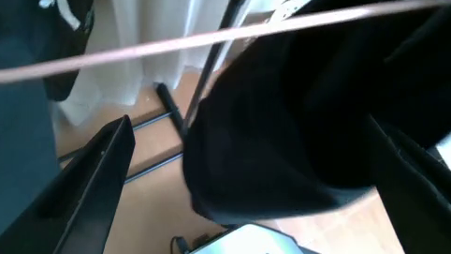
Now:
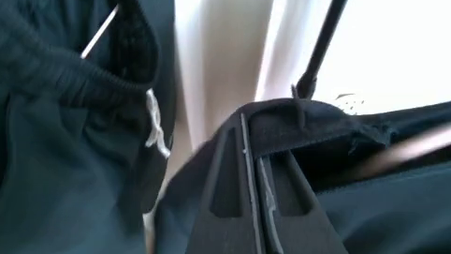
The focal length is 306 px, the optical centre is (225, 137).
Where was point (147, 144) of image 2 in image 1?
[42, 4]
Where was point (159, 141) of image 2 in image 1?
[61, 4]
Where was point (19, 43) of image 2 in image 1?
out of view
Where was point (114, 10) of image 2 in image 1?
out of view
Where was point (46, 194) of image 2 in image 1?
out of view
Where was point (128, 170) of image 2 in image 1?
[2, 26]
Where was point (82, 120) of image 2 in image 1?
out of view
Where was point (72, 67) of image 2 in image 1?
out of view
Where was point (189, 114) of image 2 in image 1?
out of view
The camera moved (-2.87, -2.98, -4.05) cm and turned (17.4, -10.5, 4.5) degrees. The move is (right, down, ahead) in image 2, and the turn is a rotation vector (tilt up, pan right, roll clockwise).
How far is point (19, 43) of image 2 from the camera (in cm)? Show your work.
Same point in image 1: out of view, so can't triangulate
Depth ≈ 17.3 cm
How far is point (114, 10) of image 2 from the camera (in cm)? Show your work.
Same point in image 1: out of view, so can't triangulate
Depth ≈ 31.4 cm
